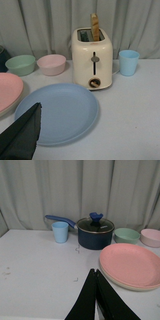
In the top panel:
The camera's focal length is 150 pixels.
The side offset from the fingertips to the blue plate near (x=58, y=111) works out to 86 mm to the left.
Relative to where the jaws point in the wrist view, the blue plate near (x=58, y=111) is 257 mm down.
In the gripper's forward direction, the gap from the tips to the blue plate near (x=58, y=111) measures 244 mm.
